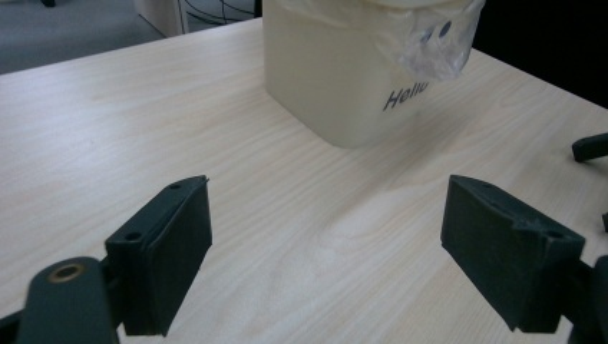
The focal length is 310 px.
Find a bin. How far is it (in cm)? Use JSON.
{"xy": [360, 53], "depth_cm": 22.6}
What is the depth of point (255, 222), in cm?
23.1
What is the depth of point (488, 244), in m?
0.076
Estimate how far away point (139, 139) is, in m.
0.274
